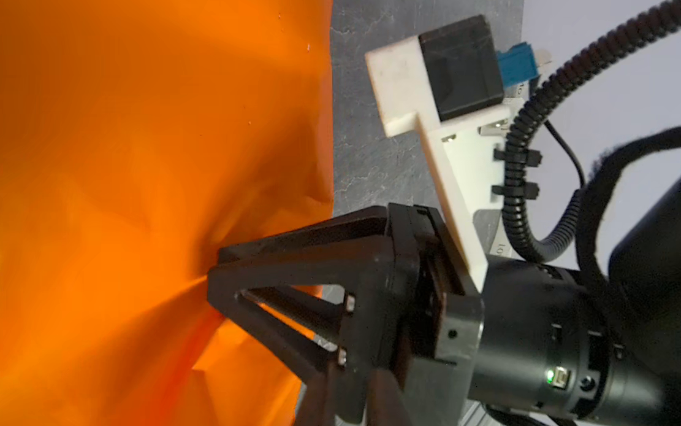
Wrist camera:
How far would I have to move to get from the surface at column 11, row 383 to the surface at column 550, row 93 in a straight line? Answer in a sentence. The actual distance between the surface at column 11, row 383 and the surface at column 550, row 93 is close to 19.5 centimetres.
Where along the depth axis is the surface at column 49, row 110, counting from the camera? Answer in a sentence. From the viewpoint of this photo, the surface at column 49, row 110 is 12.7 centimetres away.
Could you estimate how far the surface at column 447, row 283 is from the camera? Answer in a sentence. From the viewpoint of this photo, the surface at column 447, row 283 is 14.8 centimetres away.
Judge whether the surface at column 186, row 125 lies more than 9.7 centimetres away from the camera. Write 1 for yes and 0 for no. 1
